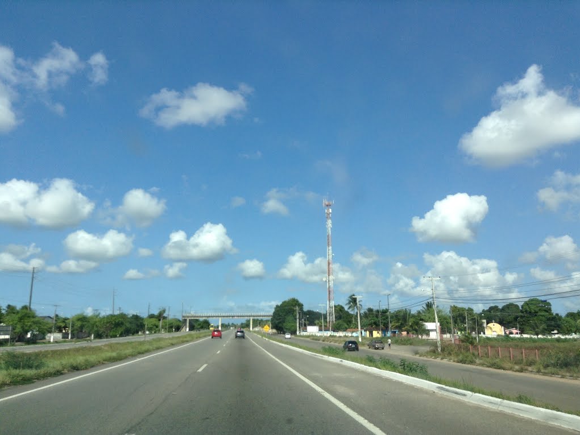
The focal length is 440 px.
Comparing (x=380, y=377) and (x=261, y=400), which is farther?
(x=380, y=377)

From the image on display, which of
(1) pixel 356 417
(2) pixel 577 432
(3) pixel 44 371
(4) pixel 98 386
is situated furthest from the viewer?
(3) pixel 44 371

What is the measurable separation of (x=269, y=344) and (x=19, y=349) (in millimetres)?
27999

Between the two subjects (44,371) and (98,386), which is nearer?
(98,386)

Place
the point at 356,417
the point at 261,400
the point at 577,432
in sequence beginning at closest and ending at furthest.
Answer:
the point at 577,432 → the point at 356,417 → the point at 261,400

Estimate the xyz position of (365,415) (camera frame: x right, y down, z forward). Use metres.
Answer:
(1.58, 4.12, 9.18)

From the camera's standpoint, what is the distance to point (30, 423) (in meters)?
8.18

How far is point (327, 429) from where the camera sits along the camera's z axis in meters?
7.86

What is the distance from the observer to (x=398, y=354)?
48.3 m

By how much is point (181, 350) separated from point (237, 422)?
106 ft

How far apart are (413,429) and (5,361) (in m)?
17.4

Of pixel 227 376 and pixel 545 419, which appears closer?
pixel 545 419

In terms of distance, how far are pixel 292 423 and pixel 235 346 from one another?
39.6 metres

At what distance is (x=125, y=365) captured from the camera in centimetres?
2265

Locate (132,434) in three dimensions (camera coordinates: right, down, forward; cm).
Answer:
(-263, 363, 740)

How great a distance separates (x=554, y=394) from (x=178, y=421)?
50.5ft

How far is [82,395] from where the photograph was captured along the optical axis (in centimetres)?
1168

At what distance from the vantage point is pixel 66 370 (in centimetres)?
1891

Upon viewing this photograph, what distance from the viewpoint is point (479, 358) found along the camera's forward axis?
3841 cm

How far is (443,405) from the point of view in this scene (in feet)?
34.2

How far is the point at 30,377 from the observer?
51.2ft

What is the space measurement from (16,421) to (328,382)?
9988 mm

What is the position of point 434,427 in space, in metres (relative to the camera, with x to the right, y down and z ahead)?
(2.60, 3.78, 7.93)
